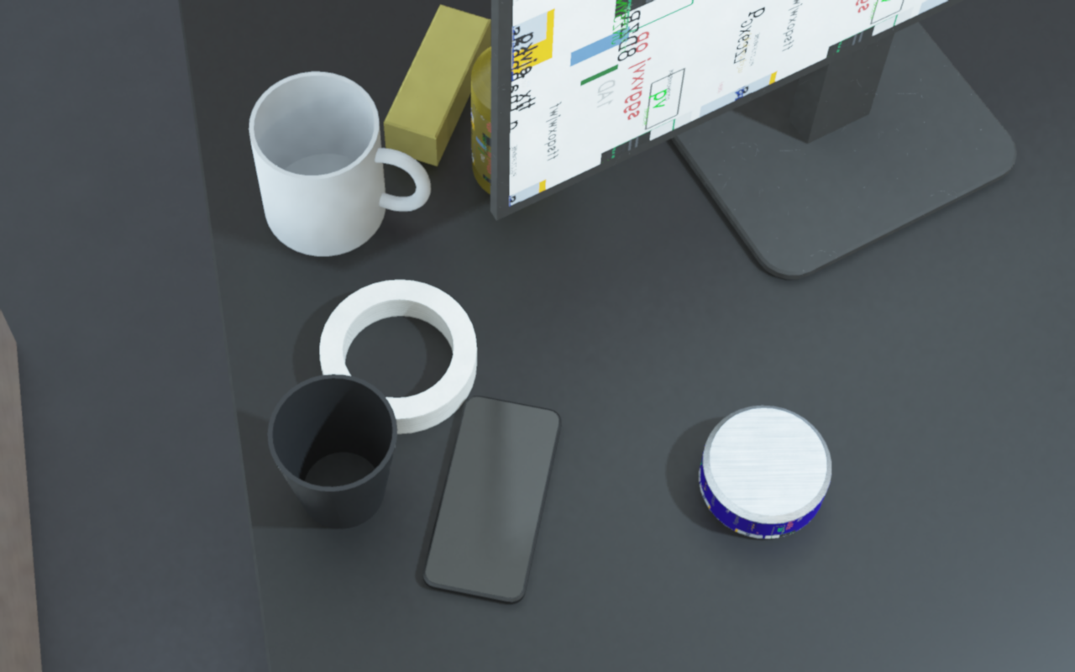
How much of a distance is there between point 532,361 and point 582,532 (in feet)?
0.429

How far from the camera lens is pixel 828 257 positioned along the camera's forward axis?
1.352 meters

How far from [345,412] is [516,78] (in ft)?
0.885

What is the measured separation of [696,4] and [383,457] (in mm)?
357

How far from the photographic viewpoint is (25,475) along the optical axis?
2.020 metres

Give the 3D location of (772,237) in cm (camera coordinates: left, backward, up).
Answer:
(-16.8, -135.8, 7.1)

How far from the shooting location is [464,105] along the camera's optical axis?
1.412m

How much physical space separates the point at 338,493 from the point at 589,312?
255mm

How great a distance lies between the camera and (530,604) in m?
1.236

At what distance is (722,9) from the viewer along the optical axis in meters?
1.152

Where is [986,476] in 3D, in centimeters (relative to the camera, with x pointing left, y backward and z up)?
(-30.4, -128.6, -9.5)

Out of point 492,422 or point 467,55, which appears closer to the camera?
point 492,422

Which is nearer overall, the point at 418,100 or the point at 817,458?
the point at 817,458

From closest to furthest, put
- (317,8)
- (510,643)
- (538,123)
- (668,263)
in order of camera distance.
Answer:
(538,123), (510,643), (668,263), (317,8)

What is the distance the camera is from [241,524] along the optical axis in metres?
2.006

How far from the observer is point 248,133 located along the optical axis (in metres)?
1.401

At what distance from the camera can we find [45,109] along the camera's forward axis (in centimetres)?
224.5

